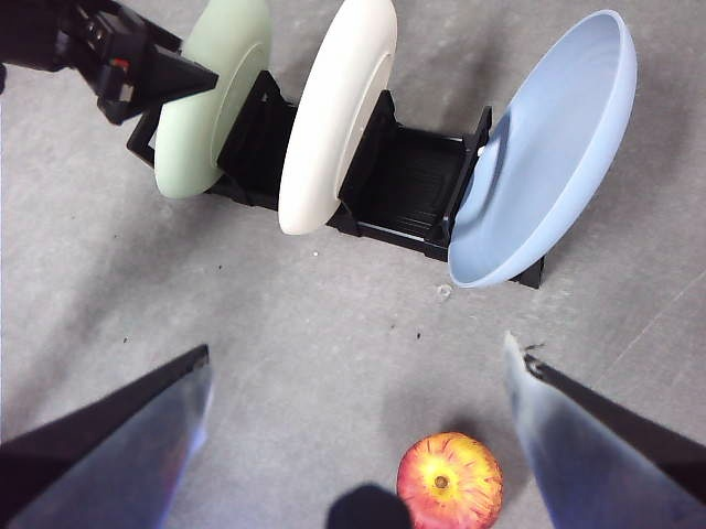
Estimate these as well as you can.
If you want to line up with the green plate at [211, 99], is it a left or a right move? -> left
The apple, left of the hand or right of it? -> right
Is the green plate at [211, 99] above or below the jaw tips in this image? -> above
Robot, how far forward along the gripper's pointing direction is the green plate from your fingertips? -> 30.1 cm
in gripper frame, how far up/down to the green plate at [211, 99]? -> 5.0 cm up
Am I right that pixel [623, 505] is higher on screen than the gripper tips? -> no
